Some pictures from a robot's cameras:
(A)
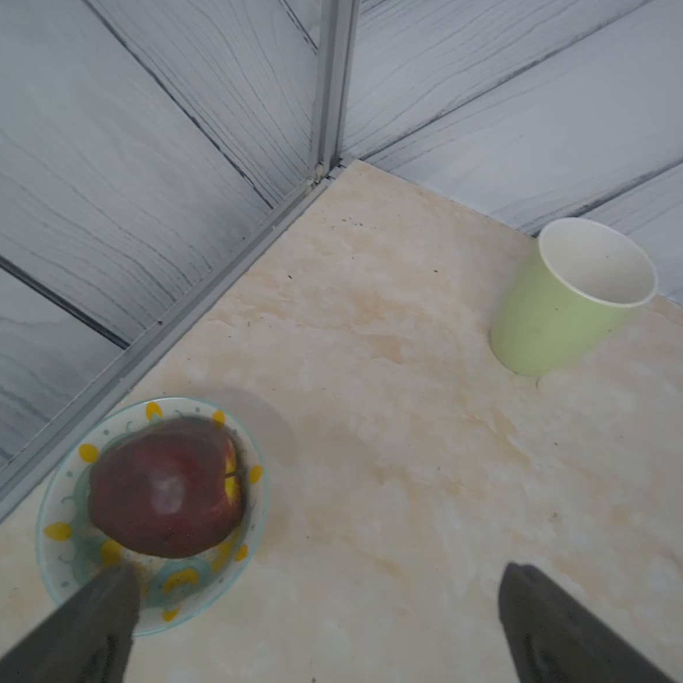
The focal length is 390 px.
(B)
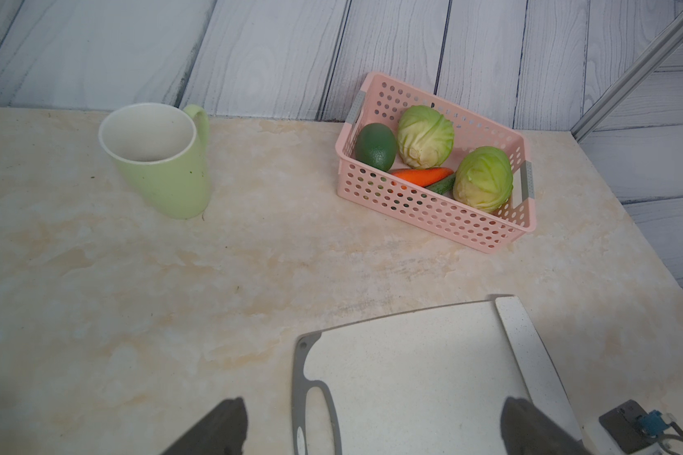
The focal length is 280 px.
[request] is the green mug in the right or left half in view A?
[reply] right
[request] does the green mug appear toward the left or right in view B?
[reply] left
